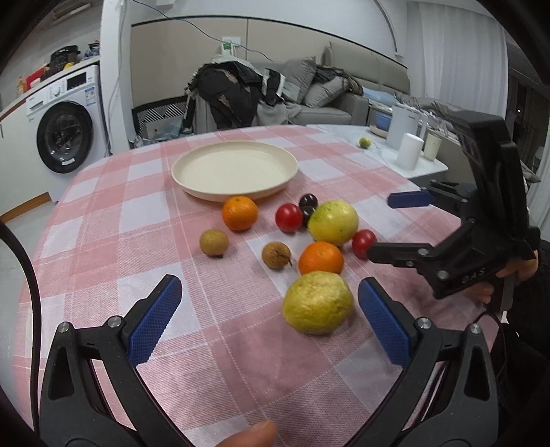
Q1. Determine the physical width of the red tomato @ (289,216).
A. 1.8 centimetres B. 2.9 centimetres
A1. B

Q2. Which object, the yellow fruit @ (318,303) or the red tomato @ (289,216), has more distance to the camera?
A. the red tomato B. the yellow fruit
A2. A

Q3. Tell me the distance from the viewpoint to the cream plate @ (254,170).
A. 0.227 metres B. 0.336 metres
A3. B

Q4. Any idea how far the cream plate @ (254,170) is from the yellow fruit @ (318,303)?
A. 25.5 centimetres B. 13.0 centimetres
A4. A

